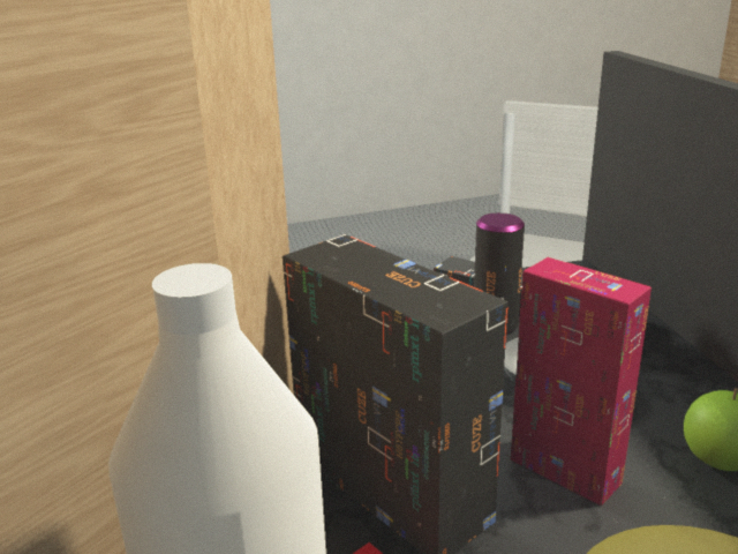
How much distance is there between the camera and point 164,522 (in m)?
0.28

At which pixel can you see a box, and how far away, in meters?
(577, 375), 0.582 meters

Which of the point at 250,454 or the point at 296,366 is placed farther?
the point at 296,366

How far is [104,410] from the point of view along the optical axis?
0.37m

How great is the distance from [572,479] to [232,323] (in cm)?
42.4

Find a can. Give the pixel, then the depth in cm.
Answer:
[501, 260], 82.0 cm

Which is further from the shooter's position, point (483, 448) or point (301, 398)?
point (301, 398)

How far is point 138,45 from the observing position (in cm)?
34.0

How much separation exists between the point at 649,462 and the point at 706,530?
0.10 m

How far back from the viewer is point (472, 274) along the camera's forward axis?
3.055 feet

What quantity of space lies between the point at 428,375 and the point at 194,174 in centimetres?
20.7

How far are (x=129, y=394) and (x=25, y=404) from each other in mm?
57

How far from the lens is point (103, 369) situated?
1.197 feet

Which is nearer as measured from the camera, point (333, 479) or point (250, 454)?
point (250, 454)

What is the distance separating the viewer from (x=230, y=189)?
0.47 meters

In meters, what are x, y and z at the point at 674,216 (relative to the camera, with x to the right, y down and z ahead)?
(0.342, -0.068, 0.839)

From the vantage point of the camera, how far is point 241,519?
0.29m

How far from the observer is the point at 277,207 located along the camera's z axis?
25.06 inches

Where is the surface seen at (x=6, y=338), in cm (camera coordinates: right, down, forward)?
(-15.4, 2.6, 31.9)
